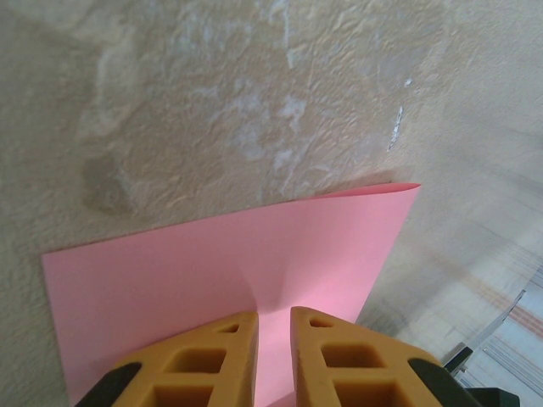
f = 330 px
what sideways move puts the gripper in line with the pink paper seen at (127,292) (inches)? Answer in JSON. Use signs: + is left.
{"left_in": 1.1}

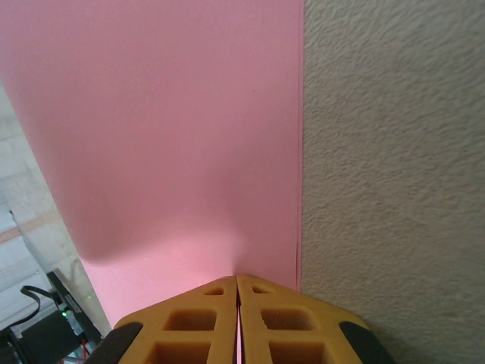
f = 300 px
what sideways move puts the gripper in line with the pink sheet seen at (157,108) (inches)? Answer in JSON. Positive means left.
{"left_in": 1.0}

